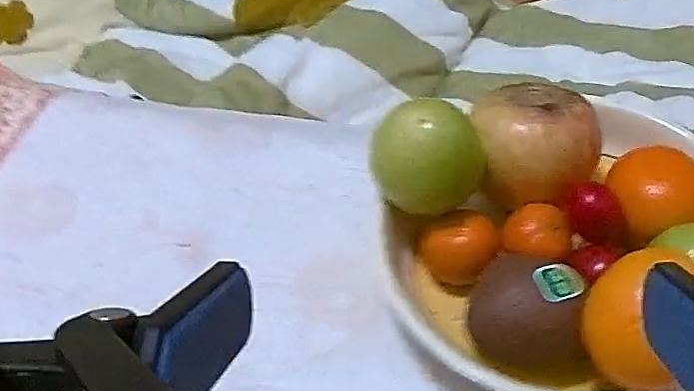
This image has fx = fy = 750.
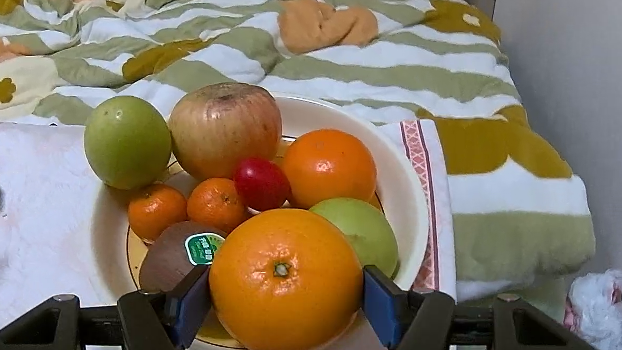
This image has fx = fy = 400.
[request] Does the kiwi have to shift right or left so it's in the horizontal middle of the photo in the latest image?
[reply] right
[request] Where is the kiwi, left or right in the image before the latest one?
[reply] right
